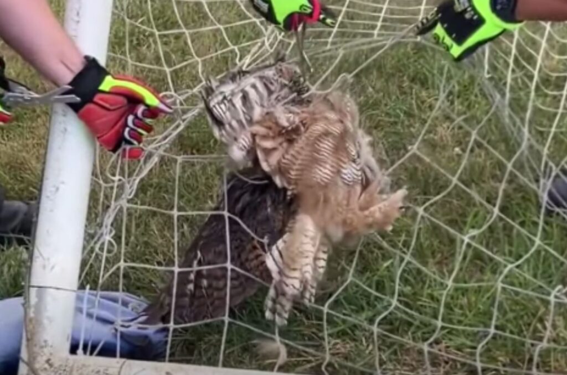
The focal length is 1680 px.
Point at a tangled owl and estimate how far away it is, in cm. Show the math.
Location: (308, 175)
Endpoints: (276, 64), (312, 297)
Size in the image = √((312 - 276)² + (297 - 64)²) = 236 px
Real size ≈ 41.8 cm
Distance from the camera = focal length · real size / size in the image = 1680 · 41.8 / 236 = 297.6 cm
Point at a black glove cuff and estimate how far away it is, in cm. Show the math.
Location: (87, 83)
Endpoints: (73, 110), (97, 61)
Size in the image = √((97 - 73)² + (110 - 61)²) = 55 px
Real size ≈ 9.3 cm
Distance from the camera = focal length · real size / size in the image = 1680 · 9.3 / 55 = 284.1 cm
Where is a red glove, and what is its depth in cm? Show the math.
Location: (115, 107)
Endpoints: (77, 73), (145, 134)
Size in the image = √((145 - 77)² + (134 - 73)²) = 91 px
Real size ≈ 15.8 cm
Distance from the camera = focal length · real size / size in the image = 1680 · 15.8 / 91 = 291.7 cm
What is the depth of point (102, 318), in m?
3.106
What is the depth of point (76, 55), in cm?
288.4
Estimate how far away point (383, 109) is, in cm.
364.4
